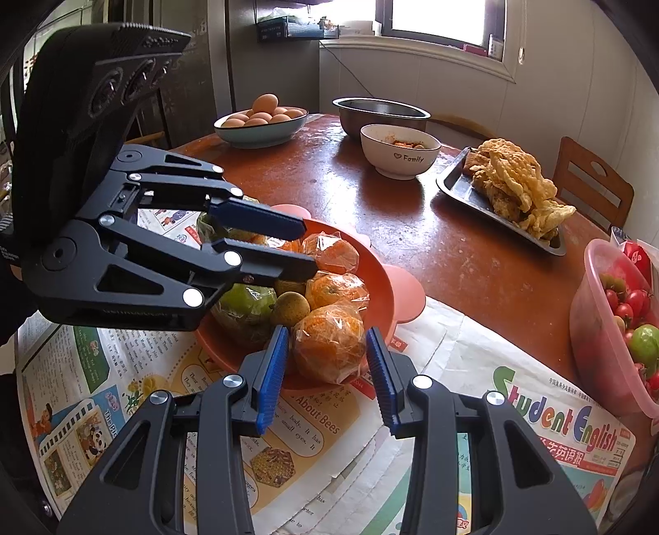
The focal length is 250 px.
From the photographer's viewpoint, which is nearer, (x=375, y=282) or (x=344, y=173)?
(x=375, y=282)

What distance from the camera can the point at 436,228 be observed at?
0.256 metres

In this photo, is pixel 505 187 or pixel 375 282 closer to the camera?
pixel 375 282

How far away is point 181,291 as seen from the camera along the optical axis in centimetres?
8.1

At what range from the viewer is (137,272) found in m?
0.072

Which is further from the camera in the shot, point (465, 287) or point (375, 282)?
point (465, 287)

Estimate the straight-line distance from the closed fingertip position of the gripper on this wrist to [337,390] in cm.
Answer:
3.9

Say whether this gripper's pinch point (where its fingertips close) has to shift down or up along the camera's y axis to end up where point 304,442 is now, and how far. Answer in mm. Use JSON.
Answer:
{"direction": "down", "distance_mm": 61}

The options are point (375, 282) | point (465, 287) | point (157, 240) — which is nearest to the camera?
point (157, 240)

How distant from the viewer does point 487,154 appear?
0.351 meters

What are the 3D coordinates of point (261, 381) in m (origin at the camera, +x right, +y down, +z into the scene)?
(-0.022, 0.038, 0.079)

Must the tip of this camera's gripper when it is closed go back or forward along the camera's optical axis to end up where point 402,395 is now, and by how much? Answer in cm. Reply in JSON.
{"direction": "back", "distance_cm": 5.6}

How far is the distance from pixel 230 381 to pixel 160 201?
0.360 ft

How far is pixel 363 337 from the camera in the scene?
0.116 meters

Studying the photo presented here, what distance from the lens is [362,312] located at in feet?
0.488

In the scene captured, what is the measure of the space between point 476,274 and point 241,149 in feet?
1.399

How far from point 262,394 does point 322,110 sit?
1.385 m

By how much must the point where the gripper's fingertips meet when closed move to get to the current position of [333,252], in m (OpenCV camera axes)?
(0.003, -0.049, 0.042)

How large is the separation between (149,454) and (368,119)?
0.454m

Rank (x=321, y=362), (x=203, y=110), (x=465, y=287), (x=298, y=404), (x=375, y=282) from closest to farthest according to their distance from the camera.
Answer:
(x=321, y=362), (x=298, y=404), (x=375, y=282), (x=465, y=287), (x=203, y=110)

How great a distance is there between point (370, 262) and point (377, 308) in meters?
0.038

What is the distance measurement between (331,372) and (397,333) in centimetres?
7.6

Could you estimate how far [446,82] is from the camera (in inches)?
30.10

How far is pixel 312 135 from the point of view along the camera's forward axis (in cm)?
46.3

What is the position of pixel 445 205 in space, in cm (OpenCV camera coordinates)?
(15.1, -8.3, 28.9)

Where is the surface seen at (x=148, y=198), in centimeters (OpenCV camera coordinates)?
(-10.3, -4.2, 11.5)

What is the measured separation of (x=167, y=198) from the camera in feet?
0.395
